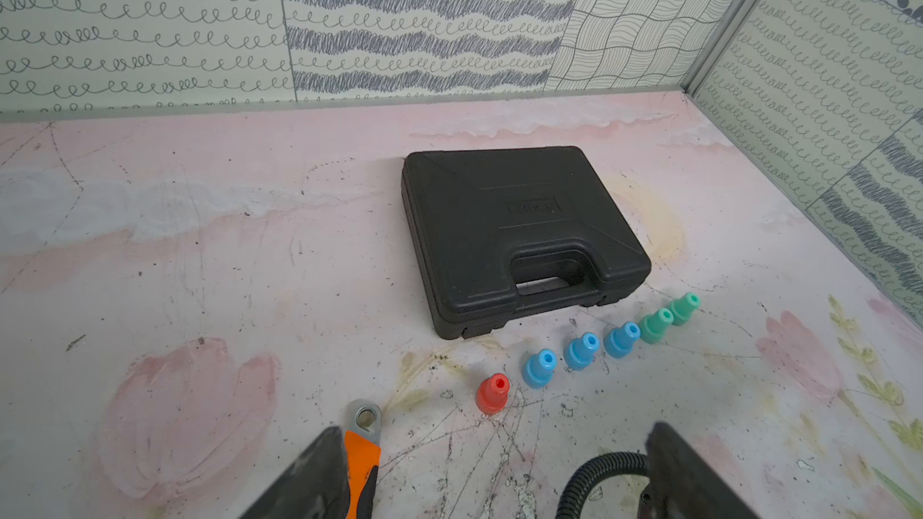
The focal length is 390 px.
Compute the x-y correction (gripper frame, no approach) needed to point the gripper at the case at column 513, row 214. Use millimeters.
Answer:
right: 17 mm; down: 80 mm
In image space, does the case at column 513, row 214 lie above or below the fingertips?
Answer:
above
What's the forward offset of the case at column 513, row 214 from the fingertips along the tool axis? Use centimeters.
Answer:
approximately 29.8 cm
